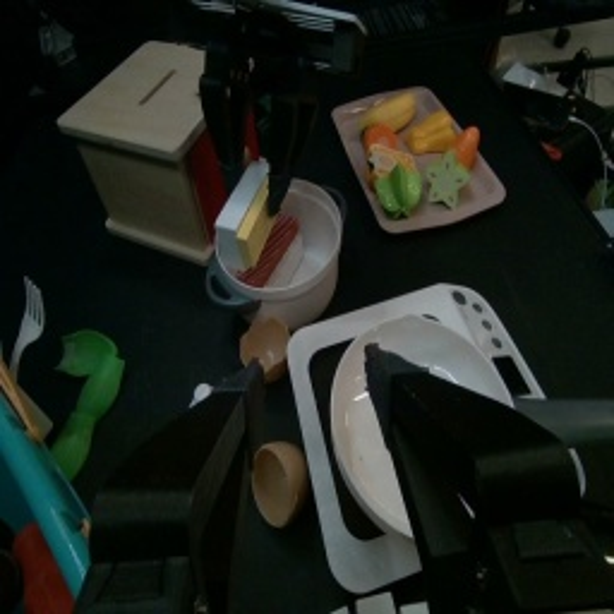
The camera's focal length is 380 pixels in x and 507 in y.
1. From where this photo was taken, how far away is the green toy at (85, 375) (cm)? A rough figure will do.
34 centimeters
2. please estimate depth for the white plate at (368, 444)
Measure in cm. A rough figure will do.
25 centimeters
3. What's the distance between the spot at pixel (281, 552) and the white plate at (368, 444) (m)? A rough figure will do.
0.08 meters
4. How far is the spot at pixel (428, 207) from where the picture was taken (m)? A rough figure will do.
0.42 meters
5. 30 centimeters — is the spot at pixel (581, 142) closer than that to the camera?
no
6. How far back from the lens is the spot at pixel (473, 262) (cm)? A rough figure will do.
38 centimeters
